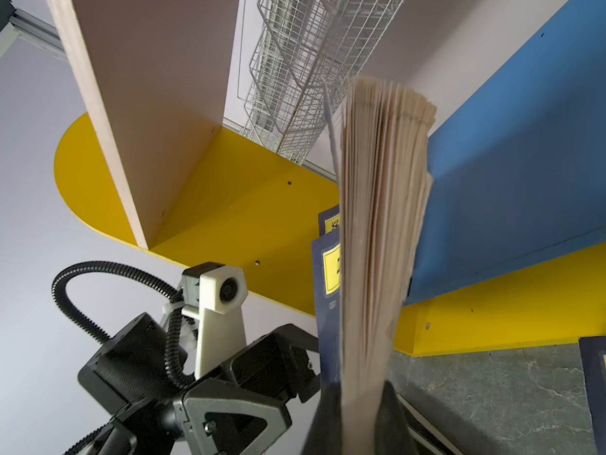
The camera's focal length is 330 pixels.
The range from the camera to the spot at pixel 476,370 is 36.3 centimeters.
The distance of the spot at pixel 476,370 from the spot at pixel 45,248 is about 86.4 centimeters.
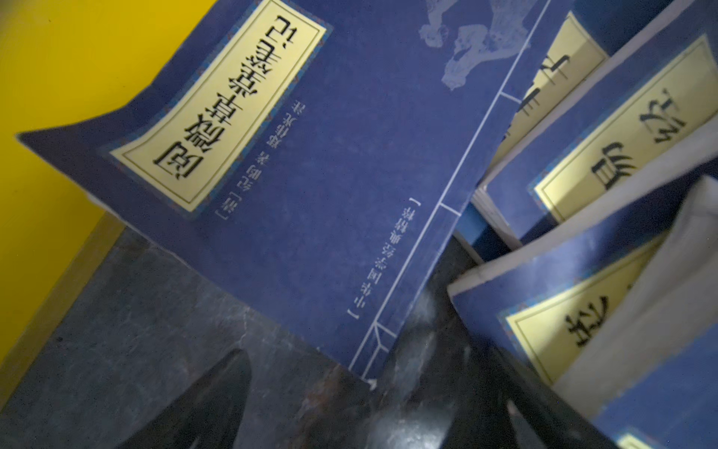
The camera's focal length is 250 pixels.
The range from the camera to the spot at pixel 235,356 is 8.8 centimeters.
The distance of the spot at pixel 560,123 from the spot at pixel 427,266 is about 7.2 centimeters.
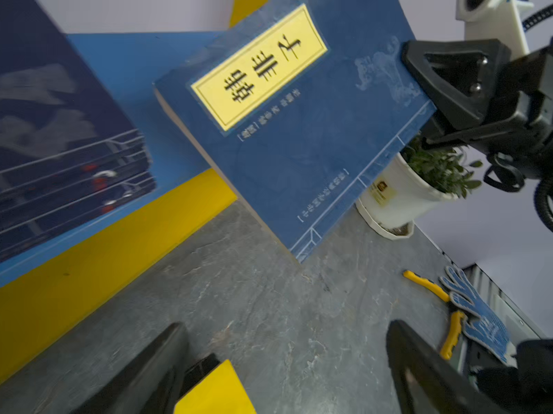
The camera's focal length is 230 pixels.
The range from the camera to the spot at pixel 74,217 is 14.1 centimeters.
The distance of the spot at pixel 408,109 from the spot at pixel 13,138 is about 24.1 centimeters.
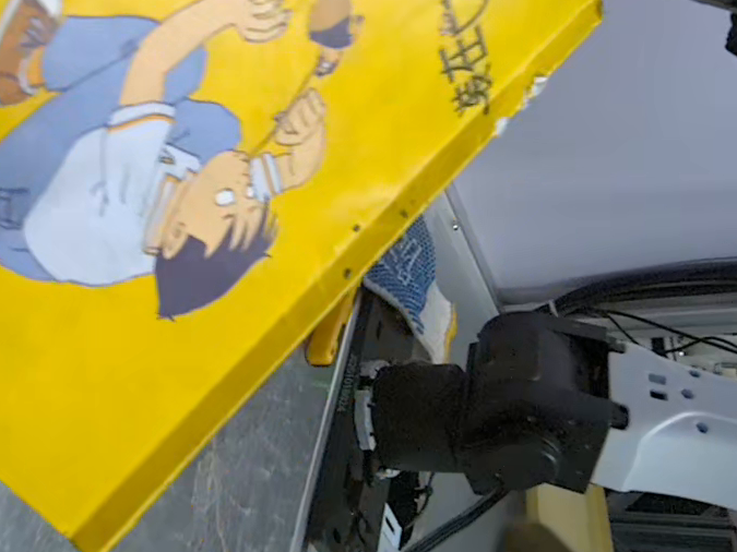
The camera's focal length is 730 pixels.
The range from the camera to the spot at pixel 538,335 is 47.4 centimeters.
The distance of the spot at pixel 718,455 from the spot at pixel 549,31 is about 30.0 centimeters.
